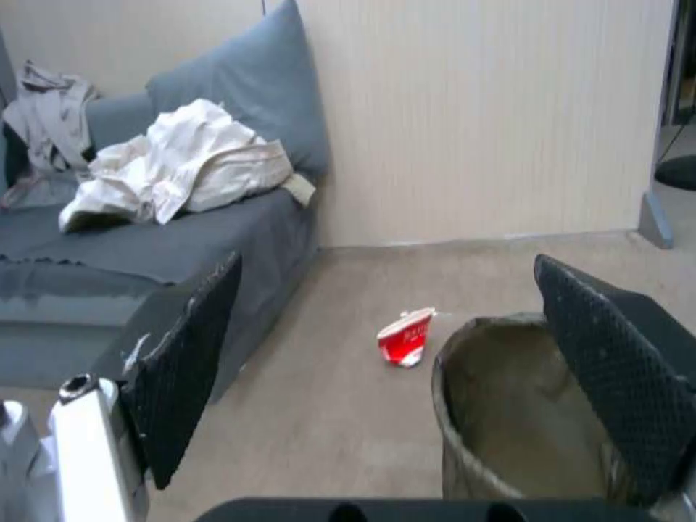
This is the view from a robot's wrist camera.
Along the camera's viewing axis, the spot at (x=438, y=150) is 130 cm out.
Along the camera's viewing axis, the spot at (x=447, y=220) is 136 cm out.
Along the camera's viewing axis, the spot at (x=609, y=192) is 122 cm out.
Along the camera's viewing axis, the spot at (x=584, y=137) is 119 cm out.
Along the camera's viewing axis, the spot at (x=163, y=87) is 134 cm out.
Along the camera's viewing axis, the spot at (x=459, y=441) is 35 cm out.
